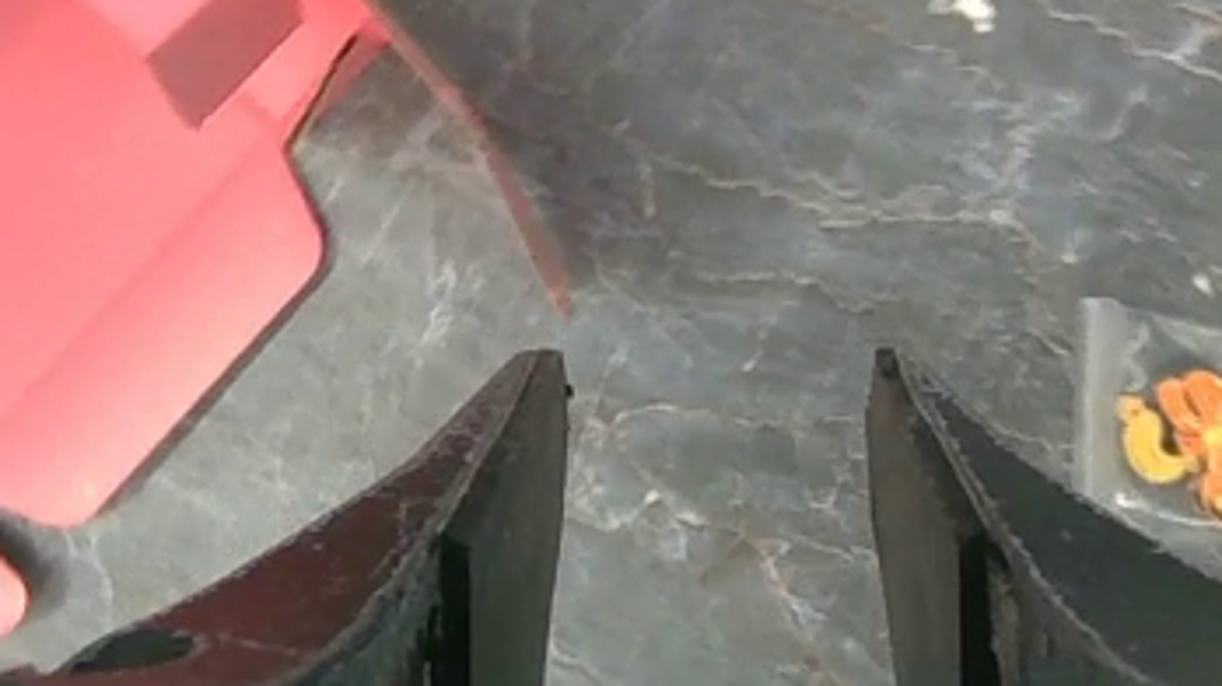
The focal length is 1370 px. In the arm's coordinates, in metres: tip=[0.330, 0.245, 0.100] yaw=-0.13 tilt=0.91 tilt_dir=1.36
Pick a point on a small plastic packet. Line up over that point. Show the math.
Small plastic packet: pixel (1209, 421)
Going straight down, the gripper lands at: (665, 333)
Error right in the image ≈ 0.095 m
Error up in the image ≈ -0.018 m
Image right, in the arm's axes = (cos(yaw), sin(yaw)) = (cos(-0.13), sin(-0.13)) = (0.992, -0.130)
Image up, in the arm's axes = (-sin(yaw), cos(yaw)) = (0.130, 0.992)
Move = error right × image right + error up × image up = 0.095 × (0.992, -0.130) + (-0.018) × (0.130, 0.992) = (0.092, -0.030) m
Target = tip + move = (0.330, 0.245) + (0.092, -0.030) = (0.422, 0.215) m
Distance to move = √(0.092² + (-0.030)²) = 0.097 m
Lined up to begin with (within 0.02 m)? 0.097 ≥ 0.02, so no
